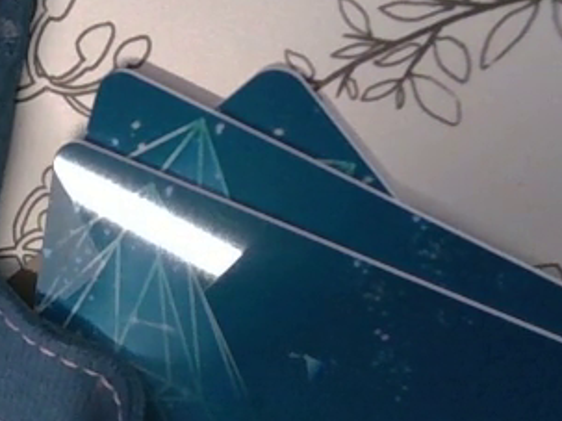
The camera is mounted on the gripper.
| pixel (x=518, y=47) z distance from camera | 0.066 meters. |
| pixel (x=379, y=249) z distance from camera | 0.076 meters. |
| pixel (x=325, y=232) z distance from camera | 0.077 meters. |
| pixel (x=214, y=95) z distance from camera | 0.075 meters. |
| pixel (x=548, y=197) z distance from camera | 0.070 meters. |
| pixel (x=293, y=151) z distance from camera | 0.075 meters. |
